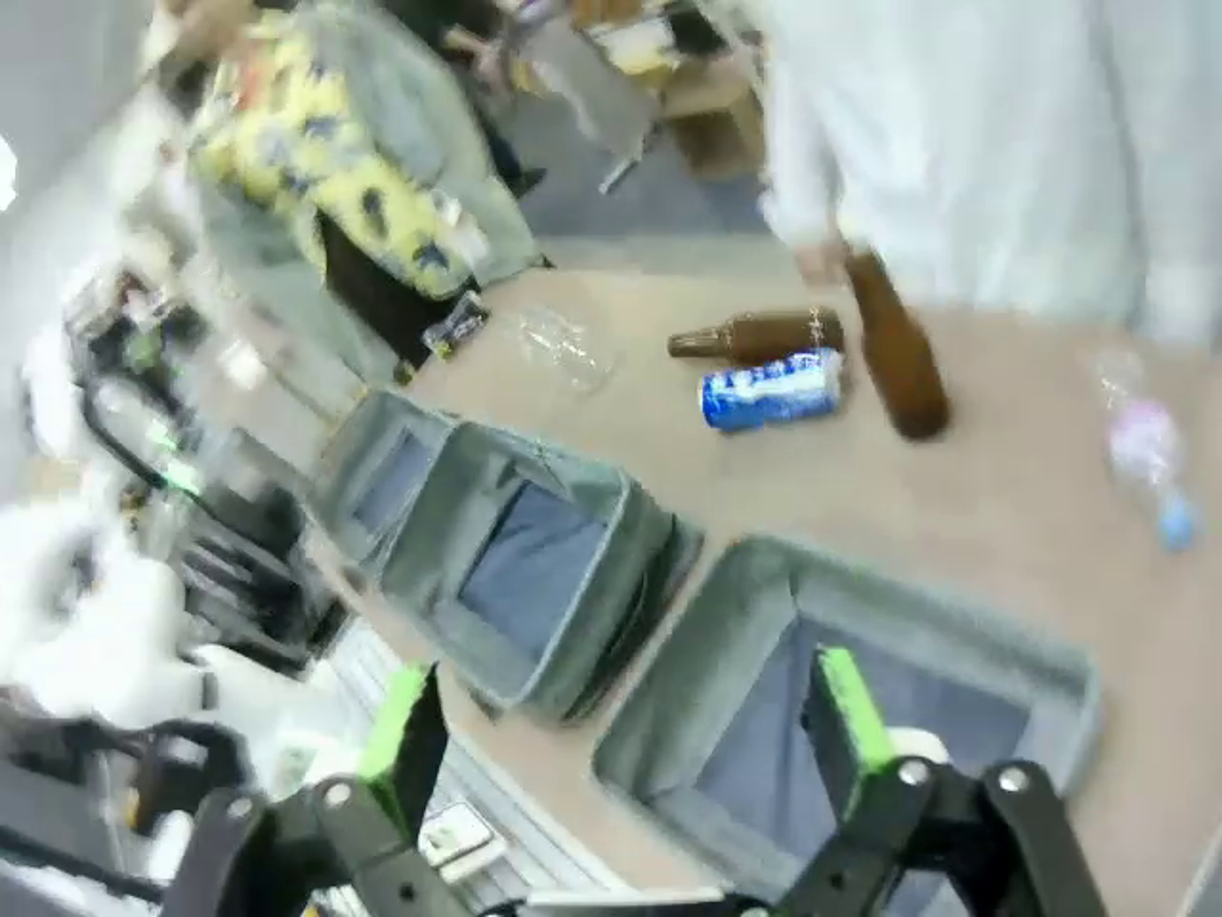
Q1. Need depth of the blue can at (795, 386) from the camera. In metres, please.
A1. About 0.594 m.

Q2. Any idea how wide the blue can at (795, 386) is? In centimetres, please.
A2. About 5.3 cm.

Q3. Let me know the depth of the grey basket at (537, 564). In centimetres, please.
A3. About 71.2 cm.

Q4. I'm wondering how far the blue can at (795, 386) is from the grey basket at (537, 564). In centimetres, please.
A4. About 31.9 cm.

